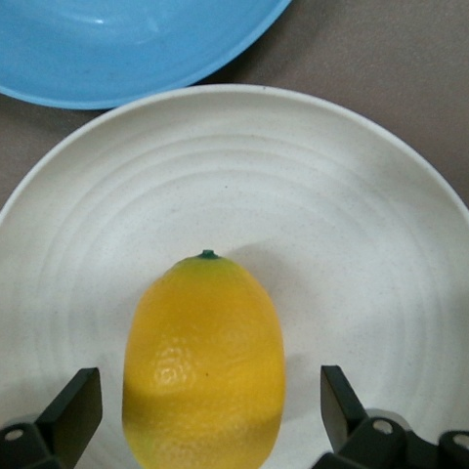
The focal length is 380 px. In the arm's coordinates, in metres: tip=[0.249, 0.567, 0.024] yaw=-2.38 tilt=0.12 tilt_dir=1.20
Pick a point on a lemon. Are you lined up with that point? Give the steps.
Lemon: pixel (204, 380)
Where the gripper would land: (211, 373)
Offset right in the picture ~ 0.005 m
Offset up in the picture ~ 0.021 m
Picture right, in the arm's axes = (cos(yaw), sin(yaw)) = (cos(-2.38), sin(-2.38)) = (-0.724, -0.690)
Picture up, in the arm's axes = (-sin(yaw), cos(yaw)) = (0.690, -0.724)
Move = offset right * picture right + offset up * picture up = 0.005 * (-0.724, -0.690) + 0.021 * (0.690, -0.724) = (0.011, -0.019) m
Target = tip + move = (0.249, 0.567) + (0.011, -0.019) = (0.260, 0.548) m
Length of the move = sqrt(0.011**2 + (-0.019)**2) = 0.022 m
Lined up (within 0.02 m)? 0.022 >= 0.02, so no
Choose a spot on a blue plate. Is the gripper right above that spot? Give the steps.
Blue plate: pixel (73, 54)
Where the gripper would land: (211, 373)
Offset right in the picture ~ -0.058 m
Offset up in the picture ~ 0.137 m
Picture right, in the arm's axes = (cos(yaw), sin(yaw)) = (cos(-2.38), sin(-2.38)) = (-0.724, -0.690)
Picture up, in the arm's axes = (-sin(yaw), cos(yaw)) = (0.690, -0.724)
Move = offset right * picture right + offset up * picture up = -0.058 * (-0.724, -0.690) + 0.137 * (0.690, -0.724) = (0.137, -0.059) m
Target = tip + move = (0.249, 0.567) + (0.137, -0.059) = (0.386, 0.508) m
Length of the move = sqrt(0.137**2 + (-0.059)**2) = 0.149 m
Lined up (within 0.02 m)? 0.149 >= 0.02, so no
